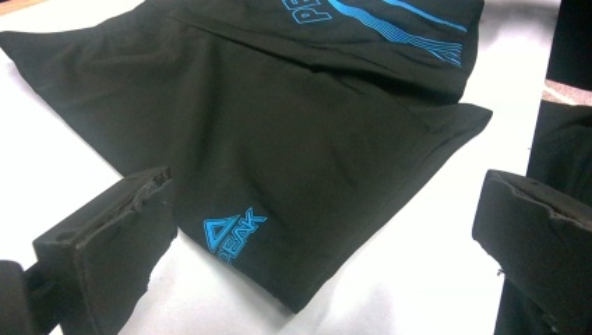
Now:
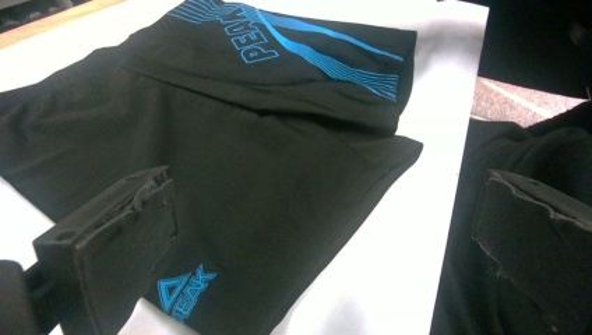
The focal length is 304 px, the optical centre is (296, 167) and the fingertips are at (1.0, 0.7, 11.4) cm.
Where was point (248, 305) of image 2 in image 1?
[301, 252]
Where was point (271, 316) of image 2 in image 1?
[326, 266]
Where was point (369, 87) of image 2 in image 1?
[431, 51]
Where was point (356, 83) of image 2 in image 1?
[417, 46]
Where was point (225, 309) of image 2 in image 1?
[278, 252]
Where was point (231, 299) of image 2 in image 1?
[282, 244]
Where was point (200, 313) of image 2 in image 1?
[249, 254]
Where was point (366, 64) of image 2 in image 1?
[426, 32]
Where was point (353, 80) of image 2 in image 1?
[414, 44]
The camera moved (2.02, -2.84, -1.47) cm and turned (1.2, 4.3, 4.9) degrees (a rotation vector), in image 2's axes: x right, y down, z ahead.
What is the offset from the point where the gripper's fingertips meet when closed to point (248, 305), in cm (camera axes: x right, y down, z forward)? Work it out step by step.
Match in image 1: (301, 252)
Lens distortion: small
With the camera's turn undone = (301, 252) rotated by (-1.2, -4.3, -4.9) degrees = (286, 259)
Shift in y = 259 - 305 = -46 px
Pixels from centre = 259 - 167 = 92 px
Depth = (focal length * move down - pixels from centre * move ahead) / shift = (304 * (-2.84) - 92 * (-1.47)) / (-46) = (-863.36 - (-135.24)) / (-46) = -728.12 / (-46) = 15.8 cm
Right of the camera = (x - centre x) * depth / focal length = (248 - 296) * 15.8 / 304 = -2.5 cm
Down from the camera = (y - centre y) * depth / focal length = (305 - 167) * 15.8 / 304 = 7.2 cm
Offset = (right, down, depth) - fingertips = (-2.5, 7.2, 15.8) - (1.0, 0.7, 11.4) = (-3.5, 6.5, 4.4) cm
Would closing now pinch that exact spot? no
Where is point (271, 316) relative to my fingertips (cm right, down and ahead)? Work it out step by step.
Match in image 1: (326, 266)
Lens distortion: small
With the camera's turn undone = (326, 266) rotated by (-1.2, -4.3, -4.9) degrees = (312, 271)
Shift in y = 271 - 316 = -45 px
Pixels from centre = 271 - 167 = 104 px
Depth = (focal length * move down - pixels from centre * move ahead) / shift = (304 * (-2.84) - 104 * (-1.47)) / (-45) = (-863.36 - (-152.88)) / (-45) = -710.48 / (-45) = 15.8 cm
Right of the camera = (x - centre x) * depth / focal length = (271 - 296) * 15.8 / 304 = -1.3 cm
Down from the camera = (y - centre y) * depth / focal length = (316 - 167) * 15.8 / 304 = 7.7 cm
Offset = (right, down, depth) - fingertips = (-1.3, 7.7, 15.8) - (1.0, 0.7, 11.4) = (-2.3, 7.0, 4.4) cm
Would closing now pinch that exact spot? no
